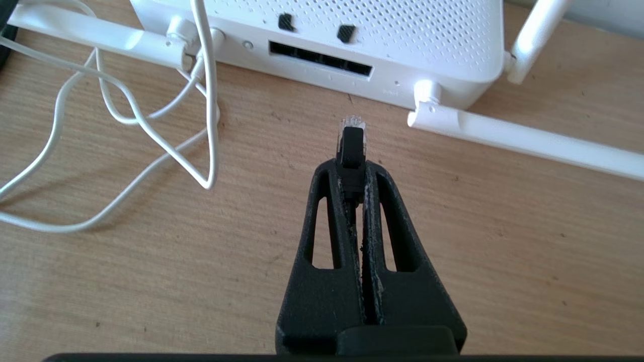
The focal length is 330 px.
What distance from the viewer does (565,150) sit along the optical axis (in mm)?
168

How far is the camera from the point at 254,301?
0.474 ft

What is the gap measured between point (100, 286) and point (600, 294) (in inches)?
9.31

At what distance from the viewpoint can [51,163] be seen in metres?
0.160

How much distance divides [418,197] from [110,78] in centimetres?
17.3

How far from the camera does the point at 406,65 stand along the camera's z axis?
0.165 meters

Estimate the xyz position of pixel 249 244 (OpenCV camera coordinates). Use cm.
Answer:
(-3.4, 2.8, 15.5)

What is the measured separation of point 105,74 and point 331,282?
16.6 centimetres

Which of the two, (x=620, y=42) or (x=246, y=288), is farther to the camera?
(x=620, y=42)

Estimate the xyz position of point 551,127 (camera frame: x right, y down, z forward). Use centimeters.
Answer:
(14.2, -3.5, 19.9)

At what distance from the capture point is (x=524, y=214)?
174 mm

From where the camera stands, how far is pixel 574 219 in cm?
17.4

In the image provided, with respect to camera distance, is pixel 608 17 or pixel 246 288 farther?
pixel 608 17

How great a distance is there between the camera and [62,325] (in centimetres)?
13.5

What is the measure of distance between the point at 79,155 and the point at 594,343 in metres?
0.265

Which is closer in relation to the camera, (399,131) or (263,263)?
(263,263)

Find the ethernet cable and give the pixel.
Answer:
(350,146)

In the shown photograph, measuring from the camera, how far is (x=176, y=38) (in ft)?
0.532
